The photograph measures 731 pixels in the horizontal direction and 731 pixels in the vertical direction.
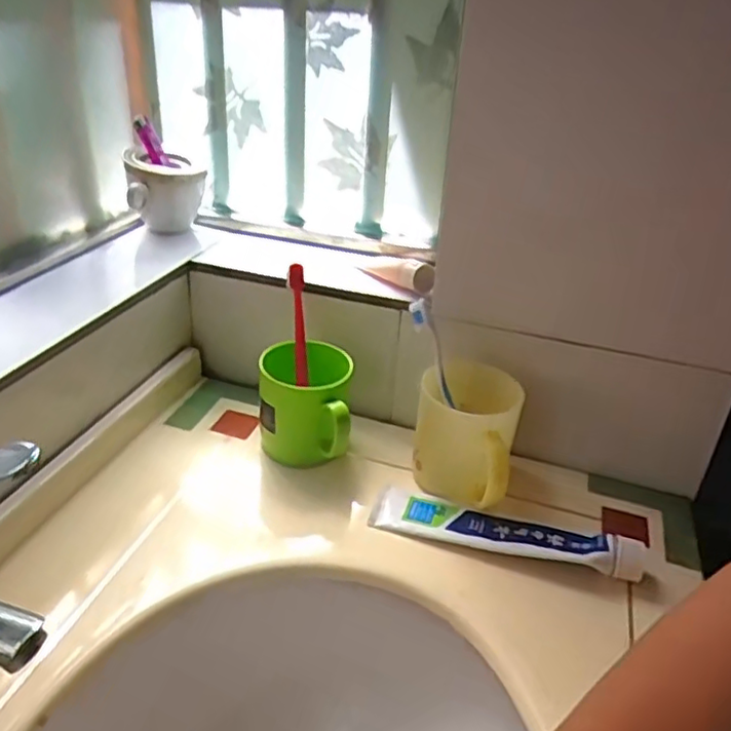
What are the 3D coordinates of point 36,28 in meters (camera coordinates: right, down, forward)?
(-0.286, -0.294, 0.579)

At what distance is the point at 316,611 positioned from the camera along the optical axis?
23.11 inches

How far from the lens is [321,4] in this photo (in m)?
0.626

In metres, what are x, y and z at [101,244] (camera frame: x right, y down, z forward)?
(-0.284, -0.130, 0.715)

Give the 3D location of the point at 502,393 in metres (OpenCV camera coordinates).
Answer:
(0.124, 0.026, 0.604)

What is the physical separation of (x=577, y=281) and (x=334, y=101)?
0.311 meters

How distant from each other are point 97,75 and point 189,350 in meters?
0.286

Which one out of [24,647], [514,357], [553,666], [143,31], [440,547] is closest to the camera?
[24,647]

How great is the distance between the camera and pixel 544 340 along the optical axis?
60.2cm

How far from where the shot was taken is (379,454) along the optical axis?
64.5cm

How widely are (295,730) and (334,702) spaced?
0.126 ft

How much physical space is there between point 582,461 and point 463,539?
176mm

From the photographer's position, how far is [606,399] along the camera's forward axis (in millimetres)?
616

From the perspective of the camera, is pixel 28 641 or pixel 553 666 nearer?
pixel 28 641

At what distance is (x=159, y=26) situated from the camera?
0.691 metres

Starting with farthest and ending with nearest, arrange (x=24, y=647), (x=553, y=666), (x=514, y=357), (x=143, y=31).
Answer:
(x=143, y=31)
(x=514, y=357)
(x=553, y=666)
(x=24, y=647)

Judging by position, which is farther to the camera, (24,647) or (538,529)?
(538,529)

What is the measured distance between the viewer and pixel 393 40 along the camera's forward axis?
0.634 m

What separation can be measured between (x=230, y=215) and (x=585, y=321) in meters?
0.417

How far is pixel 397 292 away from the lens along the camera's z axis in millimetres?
640

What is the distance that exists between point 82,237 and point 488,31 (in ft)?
1.494

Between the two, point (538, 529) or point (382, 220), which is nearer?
point (538, 529)

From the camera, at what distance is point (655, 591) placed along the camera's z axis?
521mm
